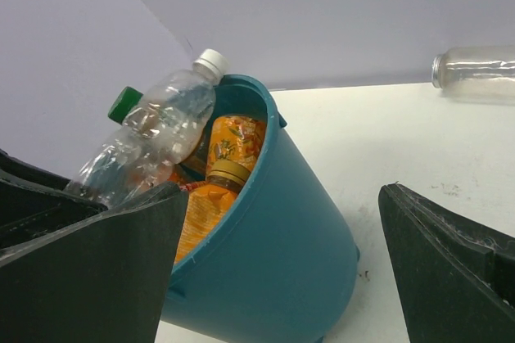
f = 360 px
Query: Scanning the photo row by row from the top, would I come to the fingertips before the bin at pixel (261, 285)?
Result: Yes.
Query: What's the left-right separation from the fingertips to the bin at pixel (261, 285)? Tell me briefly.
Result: Just about 19 millimeters left.
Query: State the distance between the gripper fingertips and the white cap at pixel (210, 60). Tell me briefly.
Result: Estimated at 246 millimeters.
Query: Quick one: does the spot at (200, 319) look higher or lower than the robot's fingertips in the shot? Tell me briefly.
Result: In the shot, the spot at (200, 319) appears lower than the robot's fingertips.
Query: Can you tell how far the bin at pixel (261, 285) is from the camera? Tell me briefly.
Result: The bin at pixel (261, 285) sits about 288 millimeters away.
